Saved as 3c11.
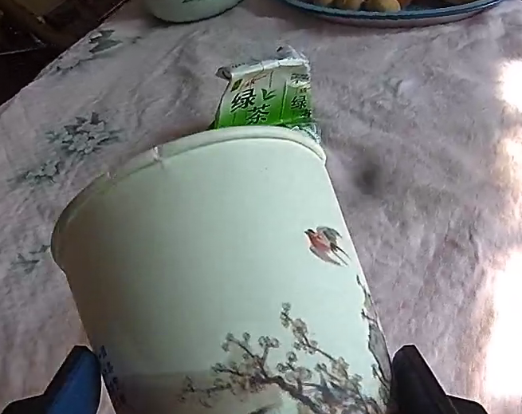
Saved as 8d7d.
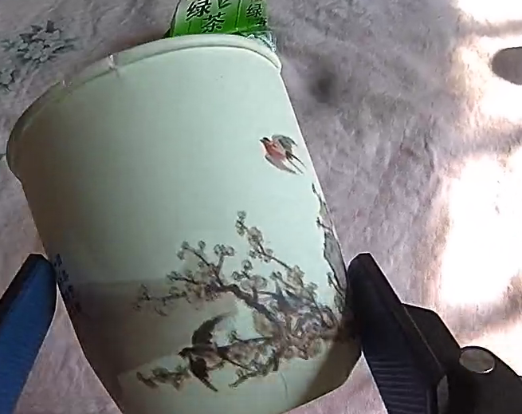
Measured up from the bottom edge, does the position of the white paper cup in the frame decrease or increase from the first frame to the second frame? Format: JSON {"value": "increase"}
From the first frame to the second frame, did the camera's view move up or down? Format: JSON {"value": "down"}
